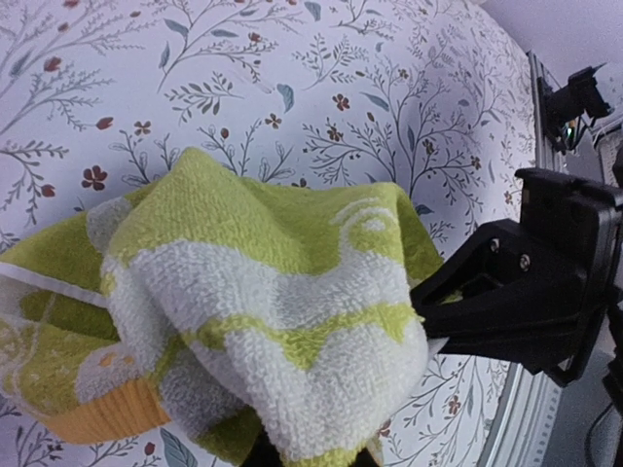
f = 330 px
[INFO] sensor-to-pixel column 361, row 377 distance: 61 mm
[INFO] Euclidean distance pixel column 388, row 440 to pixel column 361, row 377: 192 mm
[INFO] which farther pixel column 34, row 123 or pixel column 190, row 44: pixel column 190, row 44
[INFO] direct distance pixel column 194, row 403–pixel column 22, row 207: 172 mm
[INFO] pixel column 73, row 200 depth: 161 mm
